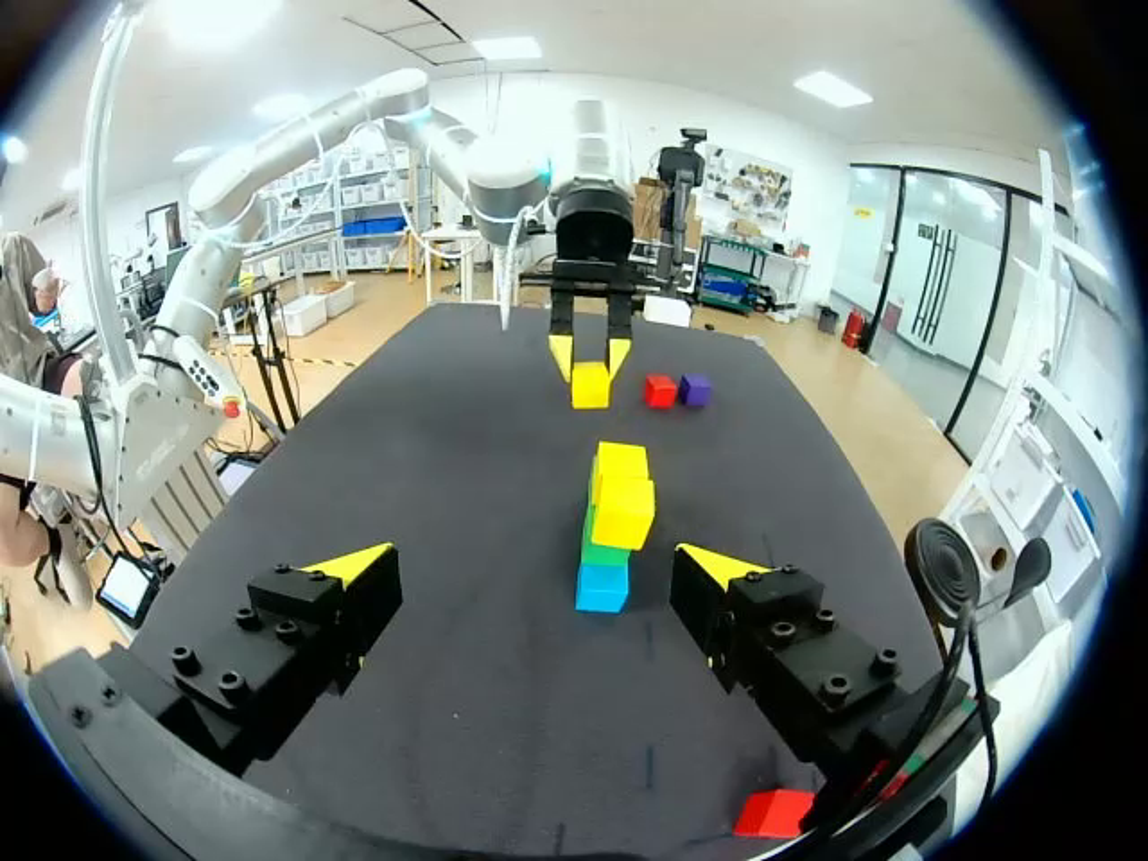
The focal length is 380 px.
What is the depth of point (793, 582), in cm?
6.4
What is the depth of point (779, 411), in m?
0.467
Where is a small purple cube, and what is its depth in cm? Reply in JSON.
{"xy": [695, 390], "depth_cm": 45.0}
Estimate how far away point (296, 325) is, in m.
2.453
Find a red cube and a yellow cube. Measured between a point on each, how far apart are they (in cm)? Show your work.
Red cube: pixel (659, 386), depth: about 44.0 cm
Yellow cube: pixel (587, 377), depth: about 31.6 cm
Gap across the image: about 9.9 cm
Depth gap = 44.0 - 31.6 = 12.4 cm
Distance = sqrt(gap across the image^2 + depth gap^2) = sqrt(9.9^2 + 12.4^2) = 15.9 cm
